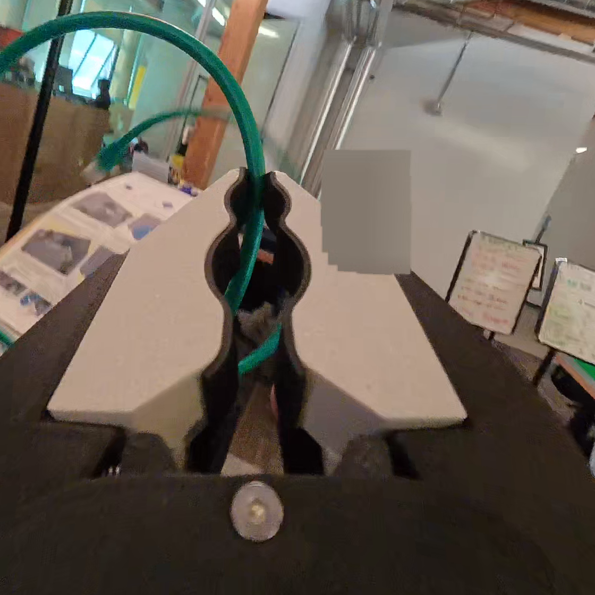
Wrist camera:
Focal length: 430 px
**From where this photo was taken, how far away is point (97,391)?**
approx. 0.07m

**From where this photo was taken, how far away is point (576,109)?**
approx. 4.14m

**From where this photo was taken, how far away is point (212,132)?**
approx. 2.72m

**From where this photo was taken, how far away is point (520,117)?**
approx. 4.20m

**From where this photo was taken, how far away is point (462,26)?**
approx. 3.78m

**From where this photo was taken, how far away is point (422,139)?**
approx. 4.35m

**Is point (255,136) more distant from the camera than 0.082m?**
yes

